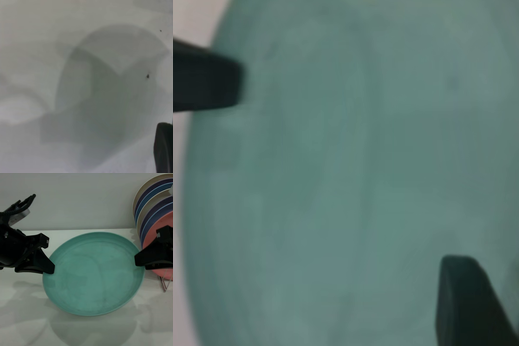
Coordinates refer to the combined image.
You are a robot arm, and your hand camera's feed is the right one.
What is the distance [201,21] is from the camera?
449mm

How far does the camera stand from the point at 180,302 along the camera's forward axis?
1.312ft

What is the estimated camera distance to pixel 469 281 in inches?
4.40

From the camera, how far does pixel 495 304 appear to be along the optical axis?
0.334ft

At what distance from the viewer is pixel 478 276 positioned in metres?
0.12

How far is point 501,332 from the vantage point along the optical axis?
0.311ft

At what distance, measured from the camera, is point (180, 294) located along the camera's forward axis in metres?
0.40
